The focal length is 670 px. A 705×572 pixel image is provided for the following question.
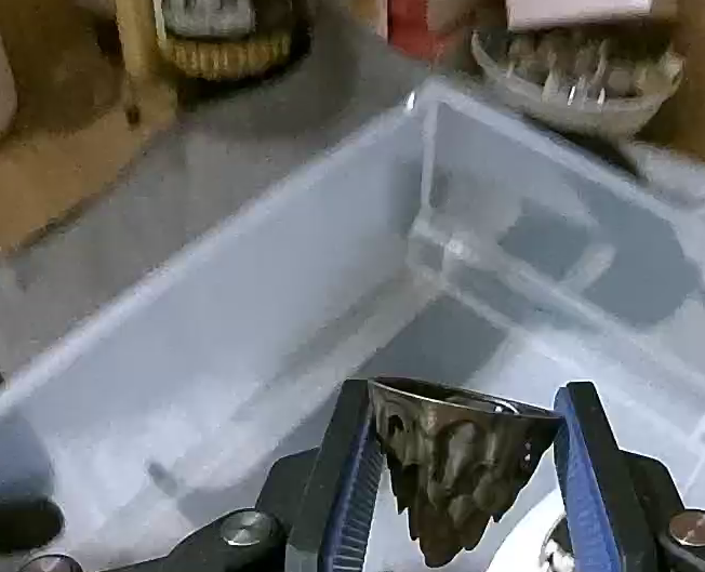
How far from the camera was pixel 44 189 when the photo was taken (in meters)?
0.332

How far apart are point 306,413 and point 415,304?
62 millimetres

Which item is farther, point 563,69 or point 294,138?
point 294,138

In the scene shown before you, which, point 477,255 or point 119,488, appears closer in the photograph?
point 119,488

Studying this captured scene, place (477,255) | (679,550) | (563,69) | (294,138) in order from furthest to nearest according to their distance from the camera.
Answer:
(294,138), (563,69), (477,255), (679,550)

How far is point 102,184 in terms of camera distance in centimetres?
33.2

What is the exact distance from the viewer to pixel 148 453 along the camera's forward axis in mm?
209

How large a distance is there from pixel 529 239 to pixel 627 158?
0.326 feet

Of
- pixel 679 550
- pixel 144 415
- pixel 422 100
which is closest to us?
pixel 679 550

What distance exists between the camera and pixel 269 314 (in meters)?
0.219

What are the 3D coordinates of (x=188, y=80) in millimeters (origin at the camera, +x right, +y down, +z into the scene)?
(-83, -99, 312)

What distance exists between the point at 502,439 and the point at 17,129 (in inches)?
14.73

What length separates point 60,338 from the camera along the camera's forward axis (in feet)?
0.832

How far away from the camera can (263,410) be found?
0.231m

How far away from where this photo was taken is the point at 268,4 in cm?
28.4

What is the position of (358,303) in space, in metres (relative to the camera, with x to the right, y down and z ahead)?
(0.002, 0.007, 0.258)

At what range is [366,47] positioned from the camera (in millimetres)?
327

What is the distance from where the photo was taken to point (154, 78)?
39.0 centimetres

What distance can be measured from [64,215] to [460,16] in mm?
223

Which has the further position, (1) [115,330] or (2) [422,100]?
(2) [422,100]

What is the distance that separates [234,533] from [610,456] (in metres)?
0.055

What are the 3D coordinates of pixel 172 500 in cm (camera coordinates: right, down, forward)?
(-6.2, 7.1, 21.0)

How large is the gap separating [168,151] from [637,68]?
0.230 metres
